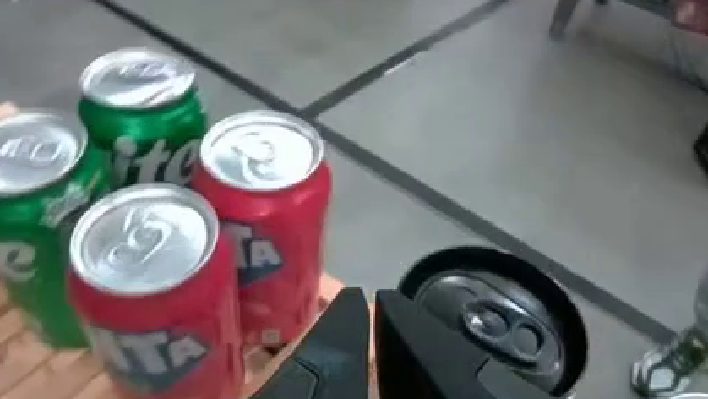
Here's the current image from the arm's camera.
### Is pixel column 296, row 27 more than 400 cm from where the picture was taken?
no

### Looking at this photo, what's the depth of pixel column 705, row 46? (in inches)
104.0 in

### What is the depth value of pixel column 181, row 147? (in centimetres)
27.7 cm

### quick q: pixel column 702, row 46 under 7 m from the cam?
yes

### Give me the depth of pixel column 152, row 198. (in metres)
0.217 m

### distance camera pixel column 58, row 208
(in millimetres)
223 mm

